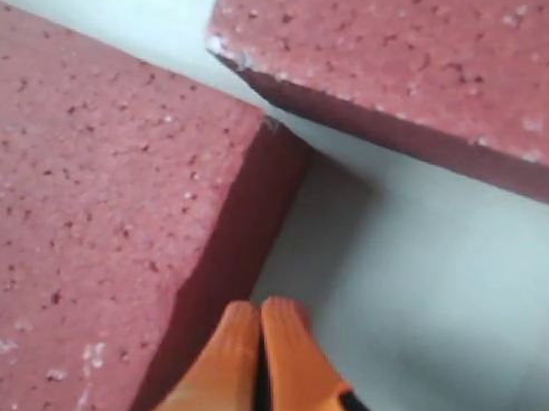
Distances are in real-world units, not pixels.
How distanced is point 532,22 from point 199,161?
0.068 m

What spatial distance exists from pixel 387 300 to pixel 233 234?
0.174 ft

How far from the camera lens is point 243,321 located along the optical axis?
0.103 meters

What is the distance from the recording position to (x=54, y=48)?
0.424ft

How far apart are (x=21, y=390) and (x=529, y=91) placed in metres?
0.120

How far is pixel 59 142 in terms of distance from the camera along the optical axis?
12.7 cm

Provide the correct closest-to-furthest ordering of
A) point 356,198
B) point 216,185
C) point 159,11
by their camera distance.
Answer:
point 216,185 → point 356,198 → point 159,11

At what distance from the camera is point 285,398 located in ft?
0.262

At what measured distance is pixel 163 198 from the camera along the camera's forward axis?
0.119m

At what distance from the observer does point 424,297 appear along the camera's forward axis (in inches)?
5.99

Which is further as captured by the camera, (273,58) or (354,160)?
(354,160)

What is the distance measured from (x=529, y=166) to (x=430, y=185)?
52mm

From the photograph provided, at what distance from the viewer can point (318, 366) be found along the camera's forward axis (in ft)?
0.291

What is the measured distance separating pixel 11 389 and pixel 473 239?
0.118 meters

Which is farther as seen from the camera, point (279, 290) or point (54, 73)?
point (279, 290)

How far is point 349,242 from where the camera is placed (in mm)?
161

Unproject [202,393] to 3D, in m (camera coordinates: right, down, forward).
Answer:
(-0.010, 0.027, 0.080)

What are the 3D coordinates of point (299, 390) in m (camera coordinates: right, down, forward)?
(0.004, 0.027, 0.082)

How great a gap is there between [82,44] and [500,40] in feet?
0.295

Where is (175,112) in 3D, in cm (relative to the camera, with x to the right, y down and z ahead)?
(-2.2, -2.0, 12.0)

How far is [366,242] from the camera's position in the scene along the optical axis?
0.522ft

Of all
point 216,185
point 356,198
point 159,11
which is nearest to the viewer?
point 216,185

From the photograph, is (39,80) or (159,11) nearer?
(39,80)
